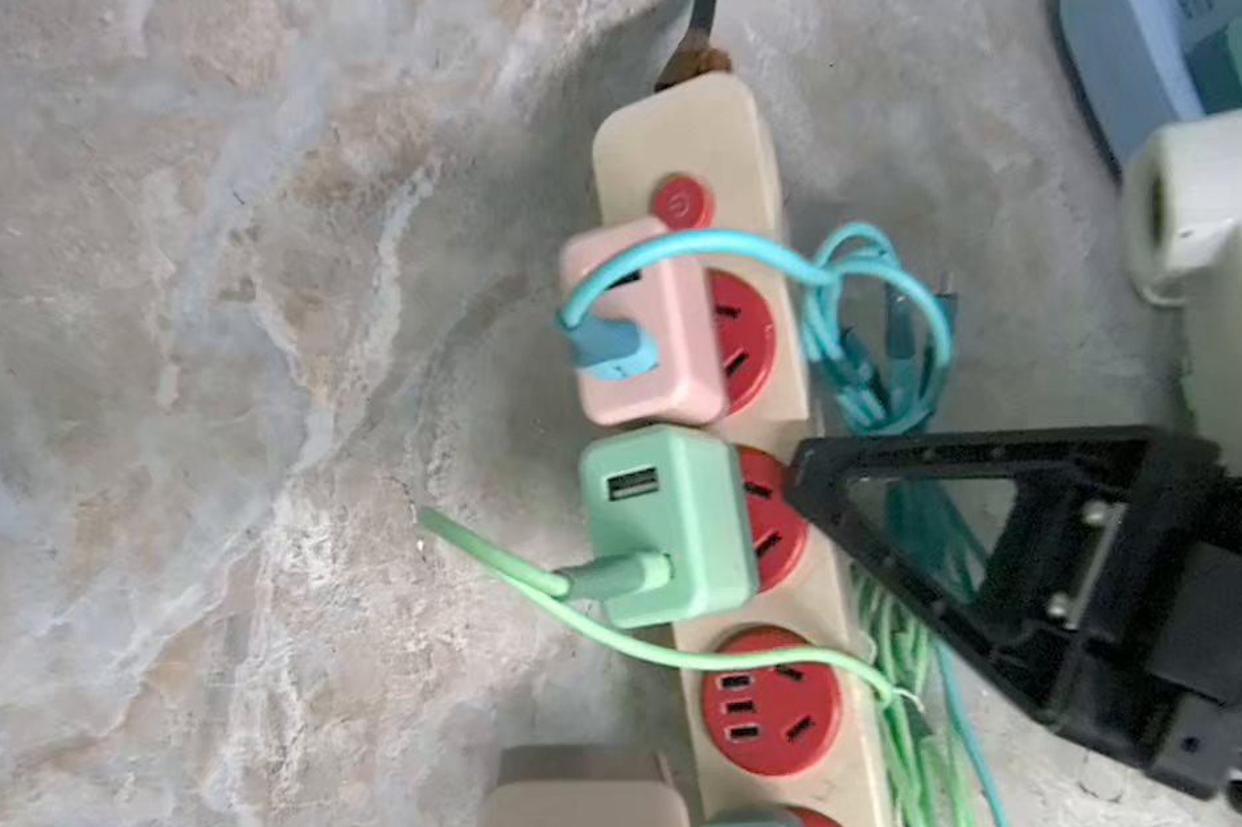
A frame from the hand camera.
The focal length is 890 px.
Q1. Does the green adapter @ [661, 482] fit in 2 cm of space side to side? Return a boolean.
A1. False

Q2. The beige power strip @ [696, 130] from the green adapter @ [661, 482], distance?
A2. 9.0 cm.

